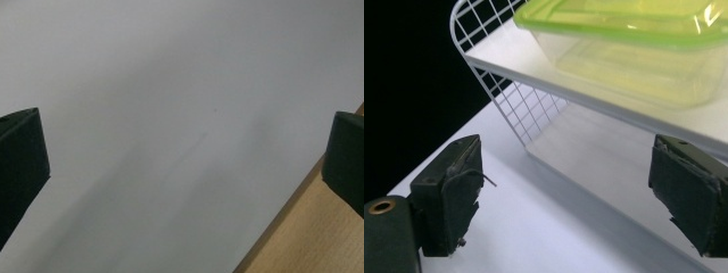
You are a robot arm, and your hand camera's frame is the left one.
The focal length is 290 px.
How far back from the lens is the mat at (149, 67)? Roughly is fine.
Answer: The depth is 15 centimeters.
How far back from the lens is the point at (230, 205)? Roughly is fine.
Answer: The depth is 12 centimeters.
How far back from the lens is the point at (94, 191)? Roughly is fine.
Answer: The depth is 12 centimeters.
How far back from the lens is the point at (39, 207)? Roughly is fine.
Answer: The depth is 12 centimeters.
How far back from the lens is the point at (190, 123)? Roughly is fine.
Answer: The depth is 14 centimeters.
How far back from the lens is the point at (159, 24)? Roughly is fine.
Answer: The depth is 17 centimeters.
